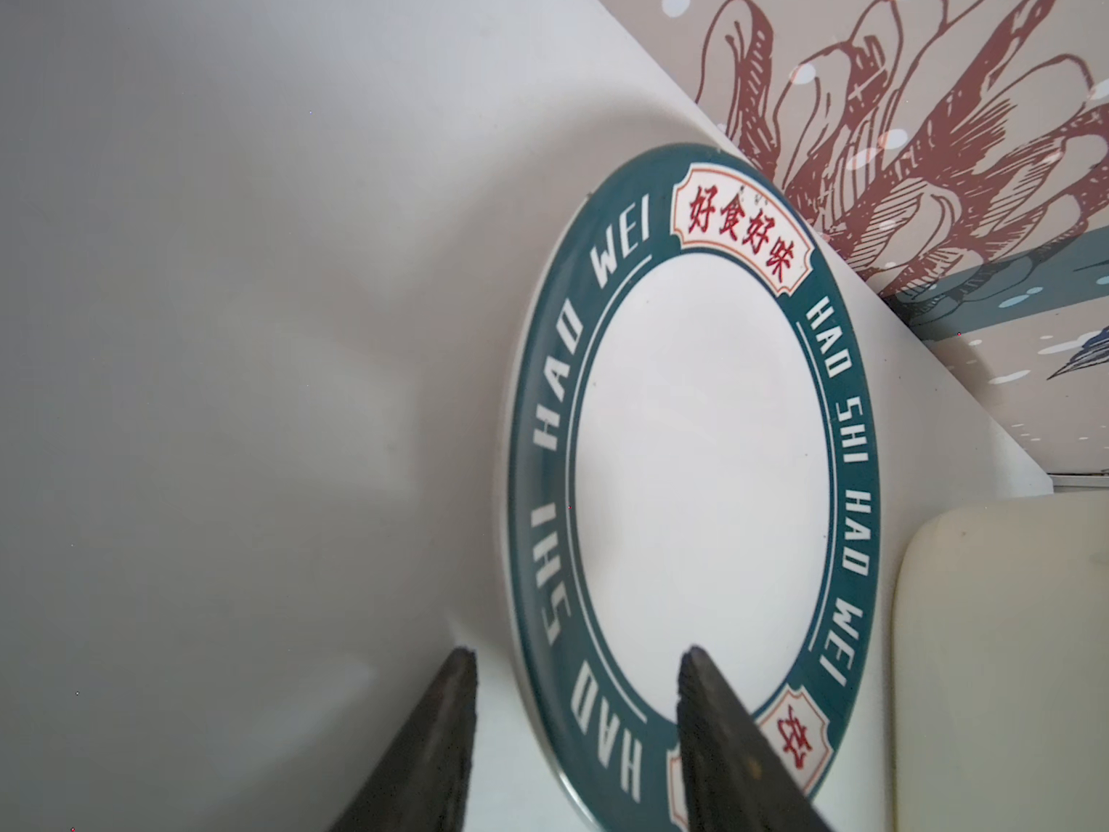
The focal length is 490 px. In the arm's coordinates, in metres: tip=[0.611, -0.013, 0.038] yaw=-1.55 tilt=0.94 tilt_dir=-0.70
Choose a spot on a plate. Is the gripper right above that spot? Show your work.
Plate: at (686, 503)
Where the gripper would land: (564, 666)
Gap right in the image ~ 0.055 m
Gap up in the image ~ 0.029 m
Image right, in the arm's axes = (cos(yaw), sin(yaw)) = (cos(-1.55), sin(-1.55)) = (0.021, -1.000)
Image up, in the arm's axes = (-sin(yaw), cos(yaw)) = (1.000, 0.021)
Move = gap right * image right + gap up * image up = 0.055 * (0.021, -1.000) + 0.029 * (1.000, 0.021) = (0.030, -0.054) m
New position = tip + move = (0.611, -0.013) + (0.030, -0.054) = (0.641, -0.067) m
Length of the move = sqrt(0.030**2 + (-0.054)**2) = 0.062 m
Lined up (within 0.02 m)? 0.062 >= 0.02, so no
